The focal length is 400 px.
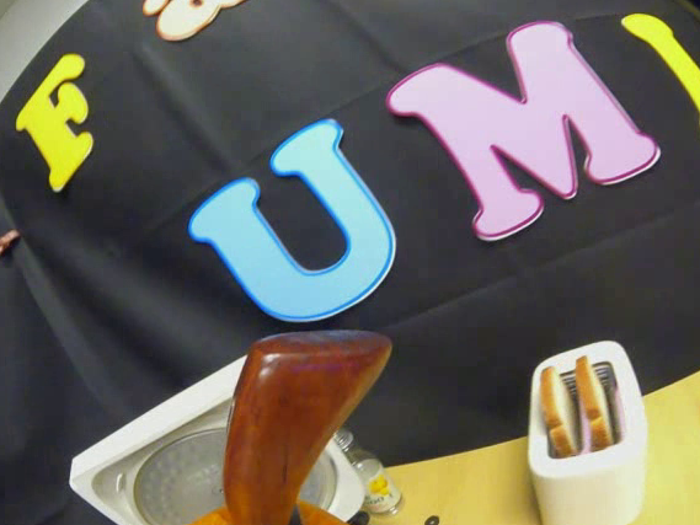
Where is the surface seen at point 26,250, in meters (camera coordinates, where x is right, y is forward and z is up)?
(-0.662, 0.621, 0.063)

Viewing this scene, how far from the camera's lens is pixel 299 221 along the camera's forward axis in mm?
647

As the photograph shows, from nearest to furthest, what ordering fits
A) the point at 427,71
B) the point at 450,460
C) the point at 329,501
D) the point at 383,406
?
the point at 329,501, the point at 427,71, the point at 450,460, the point at 383,406

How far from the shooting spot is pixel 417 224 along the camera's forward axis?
2.008ft

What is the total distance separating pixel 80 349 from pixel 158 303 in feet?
0.70

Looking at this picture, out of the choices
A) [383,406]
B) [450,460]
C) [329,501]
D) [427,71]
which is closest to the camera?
[329,501]

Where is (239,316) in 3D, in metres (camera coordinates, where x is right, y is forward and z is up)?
(-0.198, 0.680, -0.109)

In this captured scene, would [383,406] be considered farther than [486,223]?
Yes

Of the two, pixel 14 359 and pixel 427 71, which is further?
pixel 14 359

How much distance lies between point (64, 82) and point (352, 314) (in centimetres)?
83.8

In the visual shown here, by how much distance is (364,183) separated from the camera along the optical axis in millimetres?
614

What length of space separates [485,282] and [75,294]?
75.8 cm

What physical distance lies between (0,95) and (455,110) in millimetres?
1035

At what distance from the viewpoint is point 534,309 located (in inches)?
23.28

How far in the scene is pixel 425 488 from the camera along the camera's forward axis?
0.55 m

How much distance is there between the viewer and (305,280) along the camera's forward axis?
66.4 cm

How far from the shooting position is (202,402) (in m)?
0.28

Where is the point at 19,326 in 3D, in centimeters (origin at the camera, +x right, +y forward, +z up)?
(-70.3, 61.6, -12.8)

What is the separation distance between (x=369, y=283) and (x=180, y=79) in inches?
21.62

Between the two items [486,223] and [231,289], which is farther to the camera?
[231,289]

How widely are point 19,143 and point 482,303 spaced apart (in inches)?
40.75

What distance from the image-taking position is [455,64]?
0.52 meters

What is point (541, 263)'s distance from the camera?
572 millimetres
